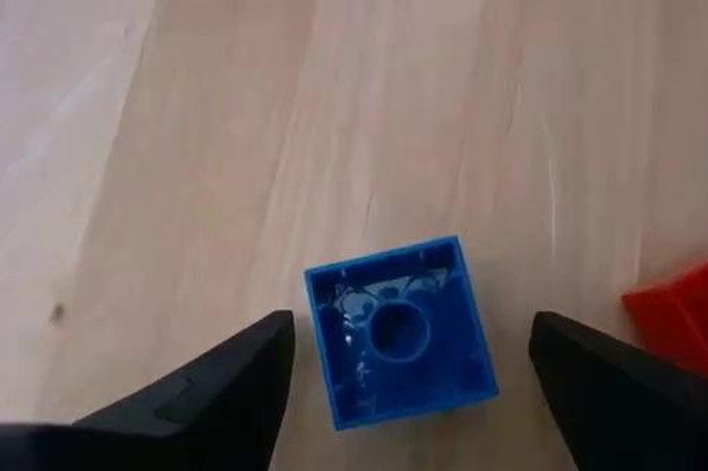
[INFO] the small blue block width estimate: 33 mm.
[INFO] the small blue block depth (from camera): 94 mm.
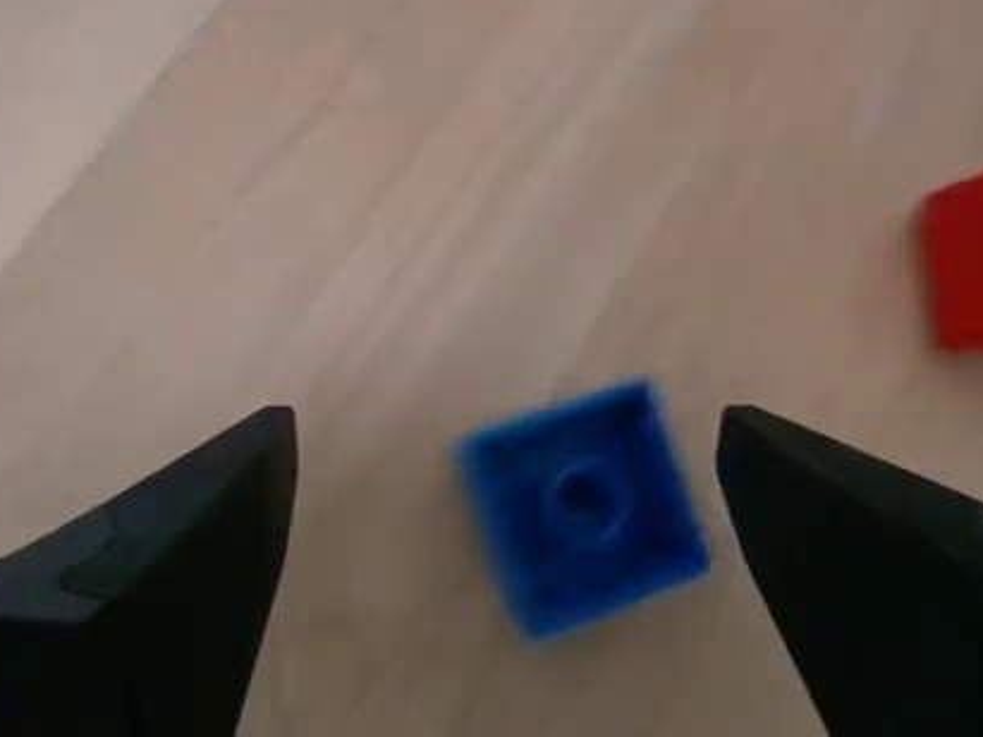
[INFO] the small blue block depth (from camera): 135 mm.
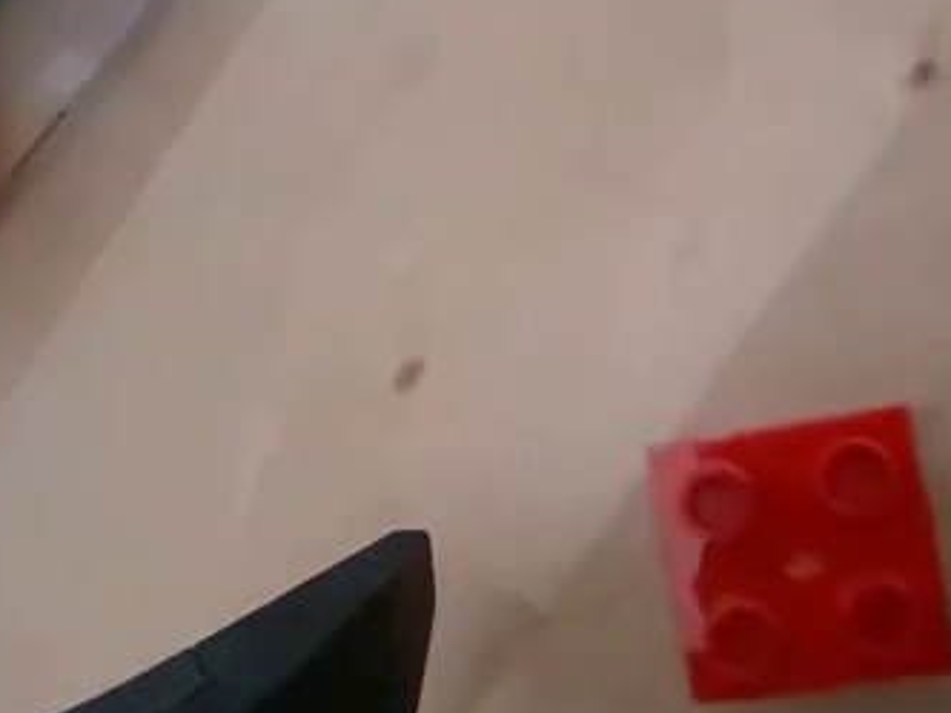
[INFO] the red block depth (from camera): 111 mm.
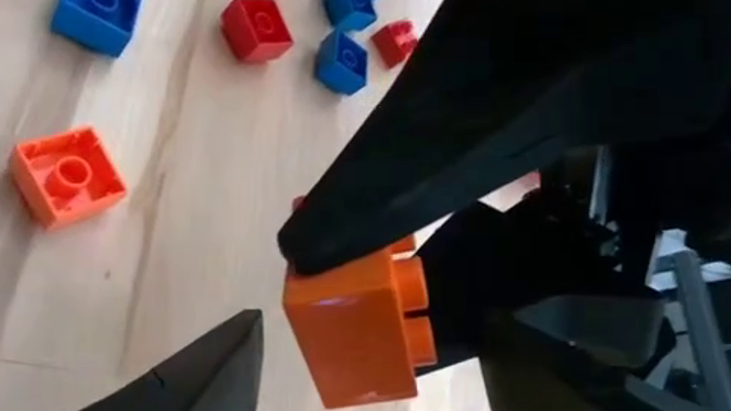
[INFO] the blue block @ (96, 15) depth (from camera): 225 mm.
